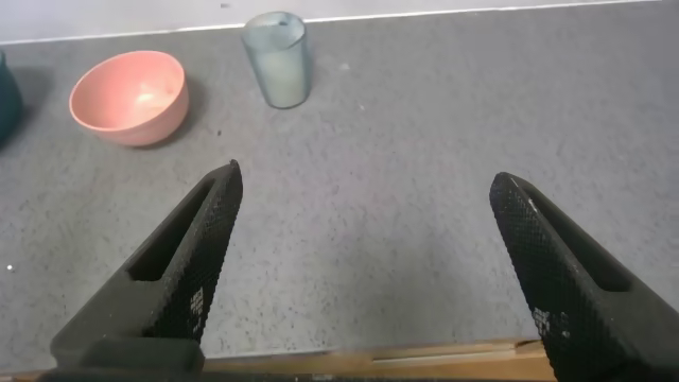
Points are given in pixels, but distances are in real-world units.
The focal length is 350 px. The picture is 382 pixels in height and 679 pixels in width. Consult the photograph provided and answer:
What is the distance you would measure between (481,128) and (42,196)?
60.4 cm

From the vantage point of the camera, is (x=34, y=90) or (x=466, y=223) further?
(x=34, y=90)

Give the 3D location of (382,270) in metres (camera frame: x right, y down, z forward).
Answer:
(0.051, 0.084, 0.387)

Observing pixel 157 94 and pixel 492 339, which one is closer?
pixel 492 339

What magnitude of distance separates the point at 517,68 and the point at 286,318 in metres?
0.512

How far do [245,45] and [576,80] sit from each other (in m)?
0.499

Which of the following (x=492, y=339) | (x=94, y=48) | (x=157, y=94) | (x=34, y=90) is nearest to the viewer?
(x=492, y=339)

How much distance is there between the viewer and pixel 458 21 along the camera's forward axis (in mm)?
616

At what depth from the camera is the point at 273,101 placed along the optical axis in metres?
0.509

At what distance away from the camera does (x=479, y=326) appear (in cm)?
35.2

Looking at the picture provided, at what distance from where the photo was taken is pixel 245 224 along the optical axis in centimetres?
42.2

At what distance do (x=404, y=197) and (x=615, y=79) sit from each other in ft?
1.331

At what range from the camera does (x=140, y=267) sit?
0.080 metres

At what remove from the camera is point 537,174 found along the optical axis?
0.444m

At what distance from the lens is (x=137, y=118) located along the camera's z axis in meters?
0.507

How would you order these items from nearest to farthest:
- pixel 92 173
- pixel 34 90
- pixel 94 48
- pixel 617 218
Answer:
pixel 617 218 → pixel 92 173 → pixel 34 90 → pixel 94 48

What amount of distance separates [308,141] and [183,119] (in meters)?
0.177

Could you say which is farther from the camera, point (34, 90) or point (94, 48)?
point (94, 48)

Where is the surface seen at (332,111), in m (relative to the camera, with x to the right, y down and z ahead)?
(-0.007, -0.123, 0.513)

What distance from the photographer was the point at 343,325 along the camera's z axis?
0.358 meters

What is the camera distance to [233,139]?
49.2 centimetres

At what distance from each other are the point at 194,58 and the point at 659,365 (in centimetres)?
65.9

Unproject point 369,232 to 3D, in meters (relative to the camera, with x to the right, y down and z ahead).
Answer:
(0.039, 0.045, 0.411)
